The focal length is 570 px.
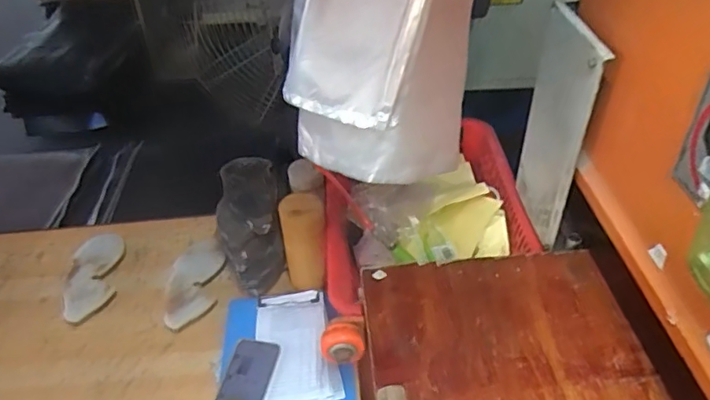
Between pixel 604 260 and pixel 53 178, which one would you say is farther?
pixel 53 178

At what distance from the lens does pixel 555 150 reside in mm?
878

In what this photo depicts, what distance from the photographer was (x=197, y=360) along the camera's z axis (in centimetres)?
99.4

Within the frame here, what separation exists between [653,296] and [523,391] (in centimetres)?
18.3

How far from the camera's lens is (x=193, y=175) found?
236.0 centimetres

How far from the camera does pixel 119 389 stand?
94.4 centimetres

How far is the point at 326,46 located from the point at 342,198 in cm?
56.6

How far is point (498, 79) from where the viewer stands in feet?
4.67

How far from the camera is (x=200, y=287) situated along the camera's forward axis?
109.9 centimetres

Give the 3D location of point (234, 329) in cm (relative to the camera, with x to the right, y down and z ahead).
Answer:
(-21.9, 23.5, 103.0)

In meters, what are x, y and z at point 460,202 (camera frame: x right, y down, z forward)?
(0.200, 0.005, 1.123)

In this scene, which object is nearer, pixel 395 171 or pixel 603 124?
pixel 395 171

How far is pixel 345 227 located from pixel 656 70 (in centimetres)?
61.2

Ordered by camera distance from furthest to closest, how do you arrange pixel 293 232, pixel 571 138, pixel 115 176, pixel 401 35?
pixel 115 176 > pixel 293 232 > pixel 571 138 > pixel 401 35

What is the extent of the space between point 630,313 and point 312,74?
1.694ft

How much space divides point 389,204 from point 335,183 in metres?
0.11

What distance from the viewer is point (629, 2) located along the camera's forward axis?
2.178 feet

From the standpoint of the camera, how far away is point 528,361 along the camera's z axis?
738 millimetres

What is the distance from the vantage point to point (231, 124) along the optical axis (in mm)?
2177

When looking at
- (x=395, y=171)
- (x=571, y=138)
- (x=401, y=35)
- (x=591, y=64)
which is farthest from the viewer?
(x=571, y=138)

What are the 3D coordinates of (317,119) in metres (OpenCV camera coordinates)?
(-0.043, -0.092, 0.647)

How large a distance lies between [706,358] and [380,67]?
0.42 m
